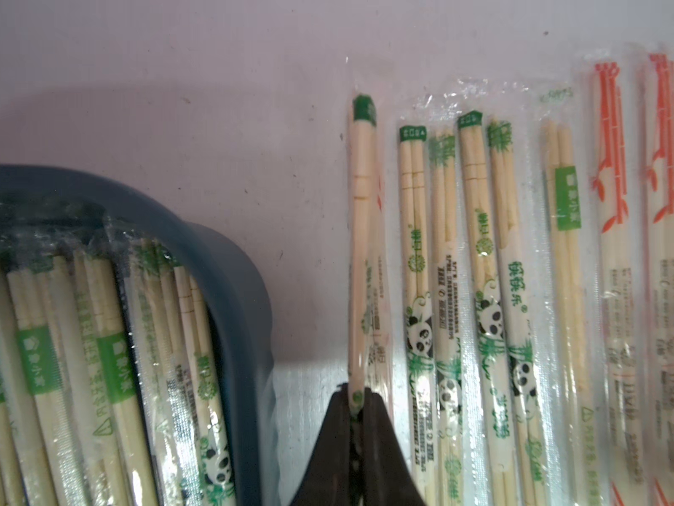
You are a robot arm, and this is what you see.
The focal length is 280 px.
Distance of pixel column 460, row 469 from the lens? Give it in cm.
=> Roughly 12.9 centimetres
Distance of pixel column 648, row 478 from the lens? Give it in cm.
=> Roughly 12.8 centimetres
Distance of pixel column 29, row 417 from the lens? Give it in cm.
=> Roughly 13.2 centimetres
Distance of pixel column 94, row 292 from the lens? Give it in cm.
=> Roughly 12.8 centimetres
